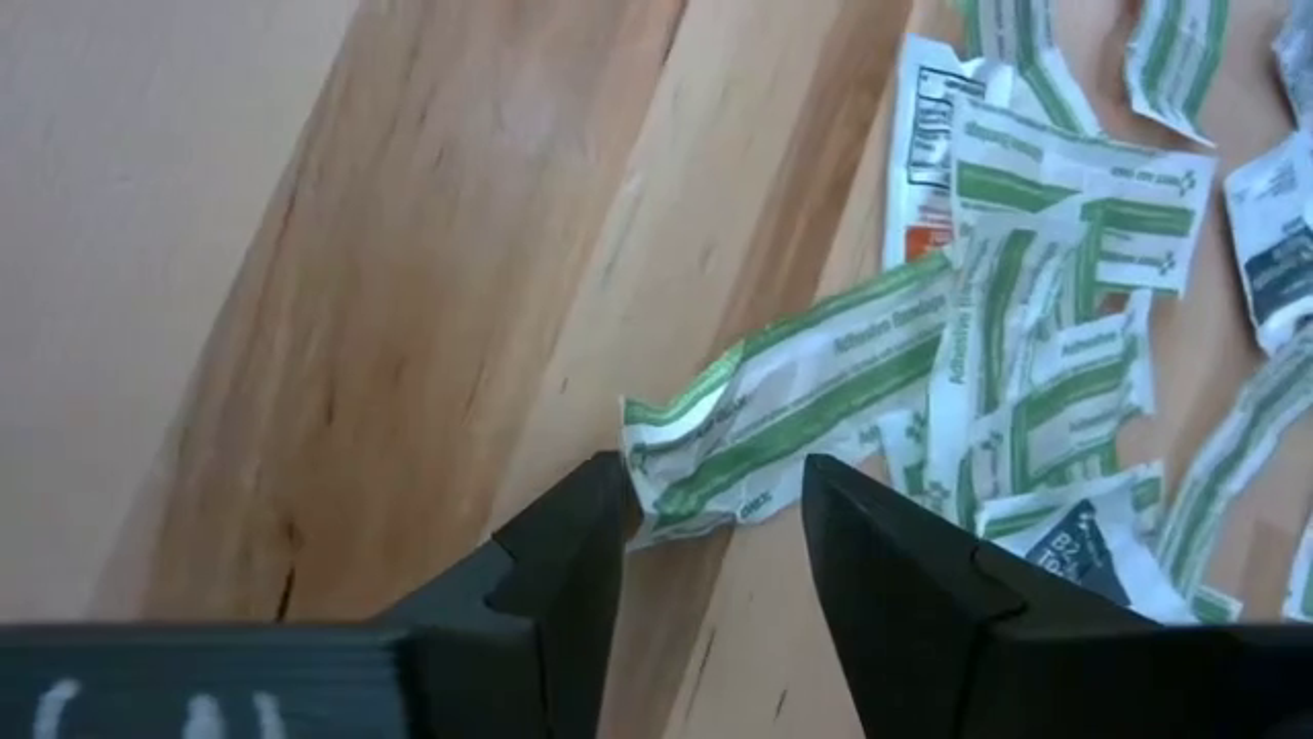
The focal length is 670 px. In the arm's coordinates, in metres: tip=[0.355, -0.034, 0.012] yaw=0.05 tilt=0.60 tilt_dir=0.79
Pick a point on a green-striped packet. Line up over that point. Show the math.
Green-striped packet: at (786, 401)
Going straight down, the gripper lands at: (706, 487)
Error right in the picture ~ 0.016 m
Error up in the picture ~ 0.014 m
Picture right, in the arm's axes = (cos(yaw), sin(yaw)) = (cos(0.05), sin(0.05)) = (0.999, 0.050)
Picture up, in the arm's axes = (-sin(yaw), cos(yaw)) = (-0.050, 0.999)
Move = error right * picture right + error up * picture up = 0.016 * (0.999, 0.050) + 0.014 * (-0.050, 0.999) = (0.015, 0.015) m
Target = tip + move = (0.355, -0.034) + (0.015, 0.015) = (0.370, -0.019) m
Distance to move = sqrt(0.015**2 + 0.015**2) = 0.021 m
Lined up already (within 0.02 m)? 0.021 >= 0.02, so no
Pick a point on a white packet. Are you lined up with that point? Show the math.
White packet: at (1268, 185)
Going straight down, the gripper lands at: (706, 487)
Error right in the picture ~ 0.182 m
Error up in the picture ~ 0.076 m
Picture right, in the arm's axes = (cos(yaw), sin(yaw)) = (cos(0.05), sin(0.05)) = (0.999, 0.050)
Picture up, in the arm's axes = (-sin(yaw), cos(yaw)) = (-0.050, 0.999)
Move = error right * picture right + error up * picture up = 0.182 * (0.999, 0.050) + 0.076 * (-0.050, 0.999) = (0.178, 0.085) m
Target = tip + move = (0.355, -0.034) + (0.178, 0.085) = (0.533, 0.051) m
Distance to move = sqrt(0.178**2 + 0.085**2) = 0.197 m
Lined up (within 0.02 m)? 0.197 >= 0.02, so no
